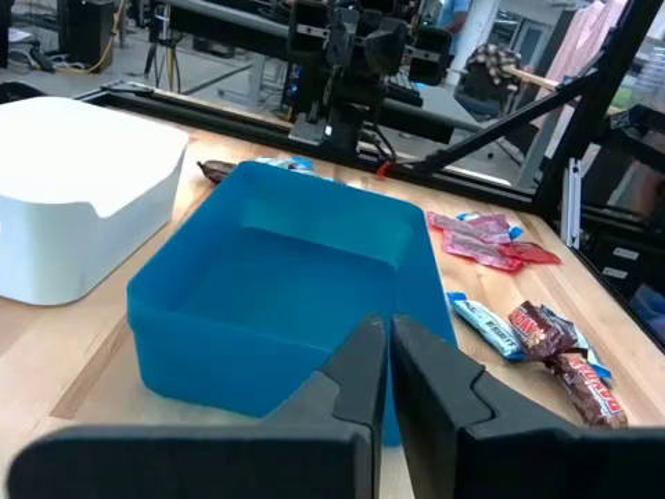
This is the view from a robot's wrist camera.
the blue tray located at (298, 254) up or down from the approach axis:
Down
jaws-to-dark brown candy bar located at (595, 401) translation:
Right 169 mm / down 155 mm / forward 171 mm
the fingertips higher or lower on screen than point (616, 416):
Higher
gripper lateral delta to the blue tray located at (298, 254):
Left 59 mm
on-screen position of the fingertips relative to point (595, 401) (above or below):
Above
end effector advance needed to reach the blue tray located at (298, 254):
313 mm
